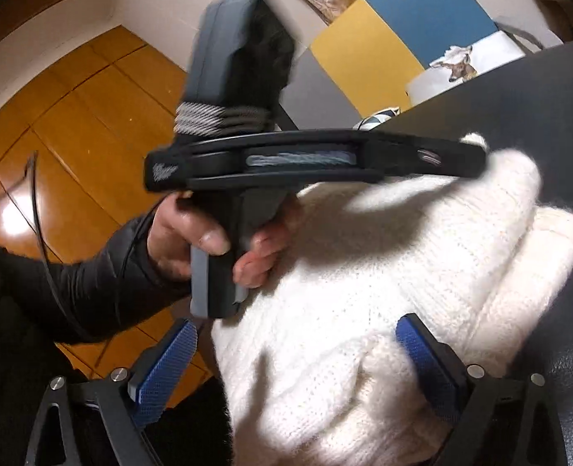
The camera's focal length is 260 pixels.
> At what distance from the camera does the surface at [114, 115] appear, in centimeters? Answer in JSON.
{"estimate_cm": 133}
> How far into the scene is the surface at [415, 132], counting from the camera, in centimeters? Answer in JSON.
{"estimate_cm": 35}
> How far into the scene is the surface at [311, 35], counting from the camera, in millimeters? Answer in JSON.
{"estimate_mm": 1095}
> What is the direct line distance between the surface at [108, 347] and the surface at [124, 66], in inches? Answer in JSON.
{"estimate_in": 78}
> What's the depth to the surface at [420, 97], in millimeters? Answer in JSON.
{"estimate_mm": 688}
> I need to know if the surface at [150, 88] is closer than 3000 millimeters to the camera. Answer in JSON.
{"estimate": true}
